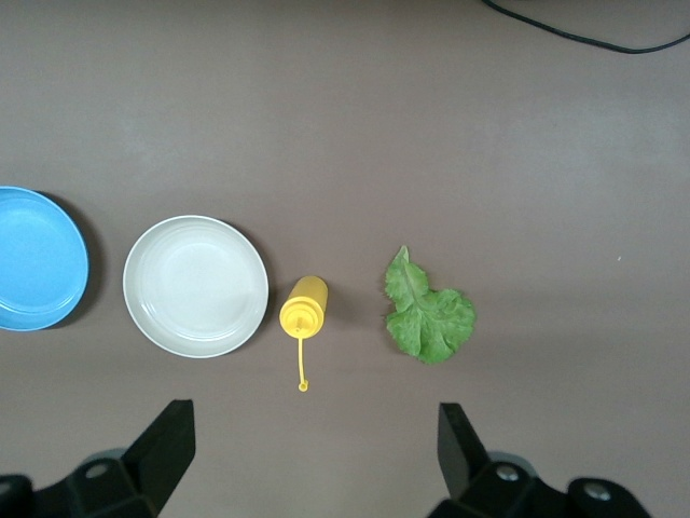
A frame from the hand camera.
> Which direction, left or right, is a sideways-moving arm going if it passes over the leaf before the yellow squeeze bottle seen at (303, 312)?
left
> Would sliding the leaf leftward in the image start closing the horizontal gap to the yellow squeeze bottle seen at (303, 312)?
yes
